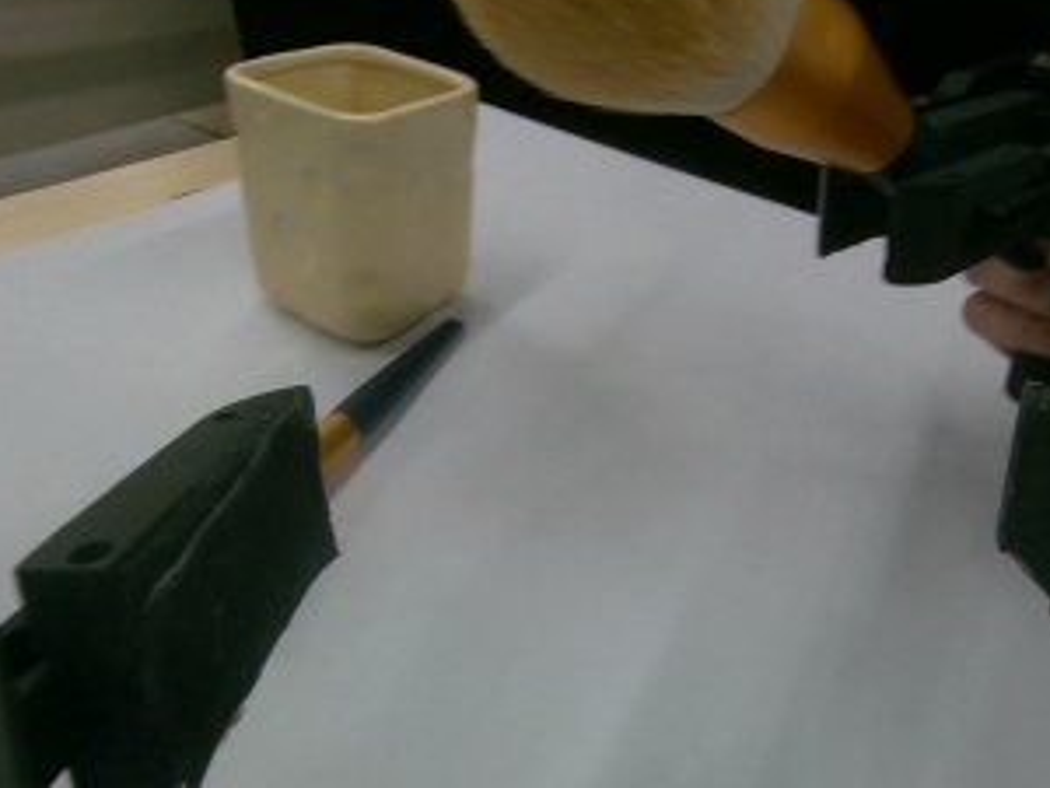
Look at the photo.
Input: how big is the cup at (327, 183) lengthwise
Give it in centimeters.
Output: 13.7 cm
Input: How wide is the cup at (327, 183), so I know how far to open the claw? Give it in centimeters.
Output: 9.6 cm
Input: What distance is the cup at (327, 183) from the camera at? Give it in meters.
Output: 0.298 m
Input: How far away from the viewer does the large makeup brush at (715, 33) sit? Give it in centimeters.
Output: 10.5 cm
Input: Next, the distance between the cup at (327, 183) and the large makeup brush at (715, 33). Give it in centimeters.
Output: 22.9 cm
